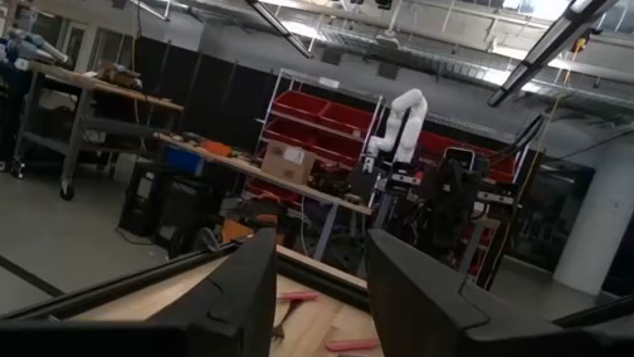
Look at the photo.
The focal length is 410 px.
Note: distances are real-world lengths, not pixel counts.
Pixel (259, 238) lies at a distance from pixel (337, 155) of about 4.04 metres.
Pixel (71, 102) lies at a distance from pixel (522, 291) of about 4.80 metres.
Pixel (228, 25) lies at a distance from pixel (10, 141) of about 2.83 metres.
From the camera's viewpoint, the farther of pixel (228, 25) and pixel (71, 102) is pixel (228, 25).
In the comparison between pixel (10, 141) and pixel (522, 291), the closer to the camera is pixel (10, 141).
Pixel (259, 238) sits 0.10 metres from the camera.
From the lens, pixel (337, 155) is about 4.12 metres away.
